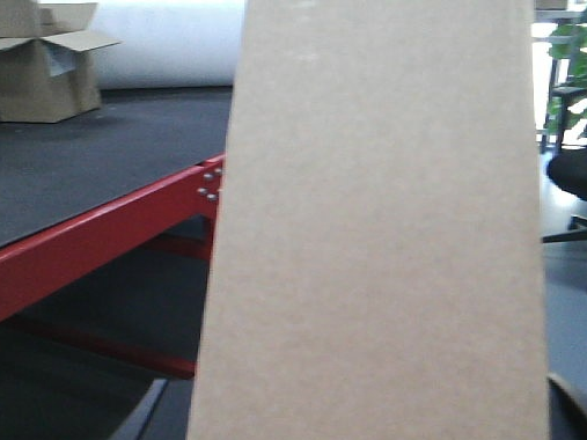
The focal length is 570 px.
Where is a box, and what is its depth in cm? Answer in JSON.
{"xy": [372, 266], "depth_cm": 8.3}
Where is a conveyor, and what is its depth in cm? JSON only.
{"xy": [83, 174], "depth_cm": 127.1}
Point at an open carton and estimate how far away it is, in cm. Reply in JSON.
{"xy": [36, 70], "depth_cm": 165.5}
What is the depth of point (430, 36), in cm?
9.1
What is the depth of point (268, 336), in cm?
8.1
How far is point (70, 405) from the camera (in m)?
1.661
